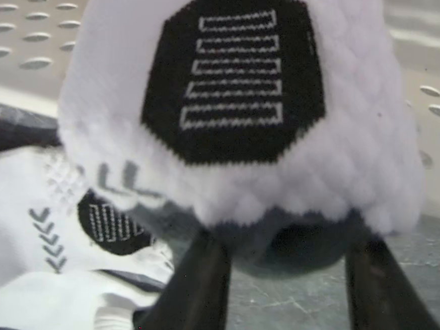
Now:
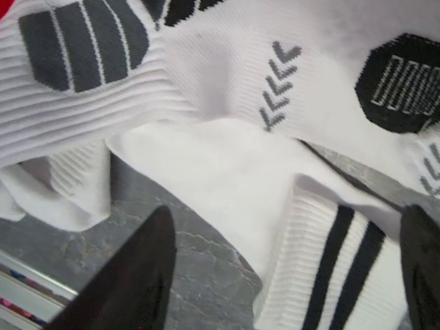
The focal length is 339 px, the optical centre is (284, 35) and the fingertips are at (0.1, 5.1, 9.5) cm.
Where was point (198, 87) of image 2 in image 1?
out of view
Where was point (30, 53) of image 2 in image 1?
out of view
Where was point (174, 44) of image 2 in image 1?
out of view
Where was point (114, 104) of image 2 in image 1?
out of view
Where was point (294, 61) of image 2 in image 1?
[48, 219]
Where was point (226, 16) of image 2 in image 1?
out of view
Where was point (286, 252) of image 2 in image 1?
out of view
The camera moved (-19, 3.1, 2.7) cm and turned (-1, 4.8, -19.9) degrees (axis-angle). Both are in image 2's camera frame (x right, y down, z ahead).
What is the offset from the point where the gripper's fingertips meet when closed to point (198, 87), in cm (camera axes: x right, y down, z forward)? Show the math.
Same point in image 1: out of view, so can't triangulate
Depth ≈ 16.1 cm
Right of the camera ≈ -4.1 cm
Down from the camera ≈ 2.3 cm
Offset = (right, down, depth) - fingertips = (-4.1, 2.3, 16.1) - (0.1, 5.1, 9.5) = (-4.2, -2.8, 6.6) cm
Between the fingers? no
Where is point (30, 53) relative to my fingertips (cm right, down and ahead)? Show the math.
Same point in image 1: out of view, so can't triangulate
Depth ≈ 15.7 cm
Right of the camera = (x - centre x) × depth / focal length = (30 - 284) × 15.7 / 339 = -11.8 cm
Down from the camera = (y - centre y) × depth / focal length = (53 - 35) × 15.7 / 339 = 0.8 cm
Offset = (right, down, depth) - fingertips = (-11.8, 0.8, 15.7) - (0.1, 5.1, 9.5) = (-11.9, -4.3, 6.2) cm
Between the fingers? no
